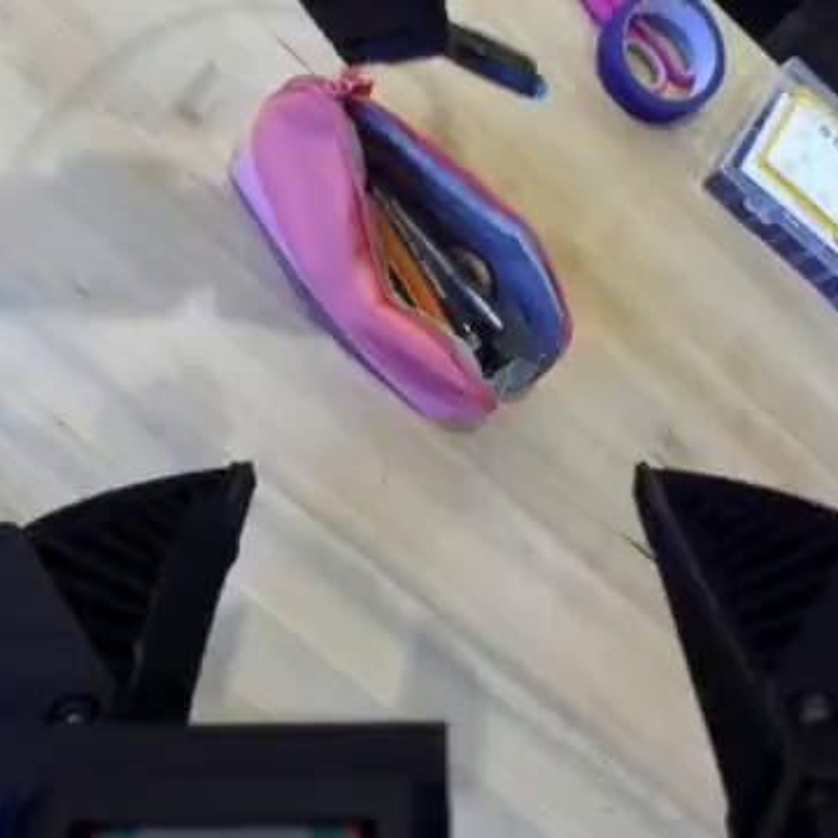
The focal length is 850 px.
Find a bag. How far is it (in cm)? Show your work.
Location: (417, 266)
Endpoints: (256, 119), (536, 378)
Size in pixels = sqrt((536 - 256)**2 + (378 - 119)**2) = 381 px
Real size ~ 22.5 cm
Depth = focal length * real size / size in pixels = 850 * 22.5 / 381 = 50.2 cm
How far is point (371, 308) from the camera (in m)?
0.485
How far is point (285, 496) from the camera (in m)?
0.492
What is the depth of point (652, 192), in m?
0.635
